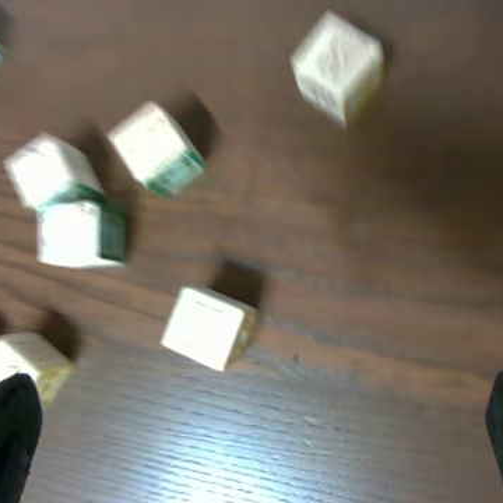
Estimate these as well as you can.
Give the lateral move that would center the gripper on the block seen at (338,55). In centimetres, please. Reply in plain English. The left/right displacement of the block seen at (338,55) relative to the tool tip is 3.7 centimetres right.
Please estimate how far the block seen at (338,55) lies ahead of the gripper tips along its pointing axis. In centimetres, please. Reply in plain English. The remaining forward travel before the fingers are even with the block seen at (338,55) is 15.3 centimetres.
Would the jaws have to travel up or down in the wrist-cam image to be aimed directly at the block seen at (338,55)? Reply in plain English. Pointing the TCP at the block seen at (338,55) means moving it in the image up.
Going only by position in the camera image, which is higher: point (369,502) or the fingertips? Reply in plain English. In the camera image, the fingertips appear higher than point (369,502).
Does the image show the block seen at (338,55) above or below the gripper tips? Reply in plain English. The block seen at (338,55) appears above the gripper tips in the image.
